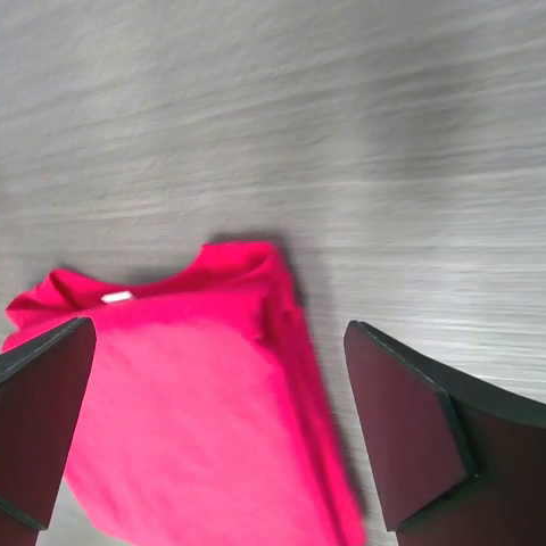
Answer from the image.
Prompt: Give me the range from the camera to the salmon-pink t-shirt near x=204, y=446. Report lengths in cm.
Response: 27.5 centimetres

Prompt: How far do the fingertips need to slide left or right to match up with the salmon-pink t-shirt? Report lengths in cm.
Response: left: 1.0 centimetres

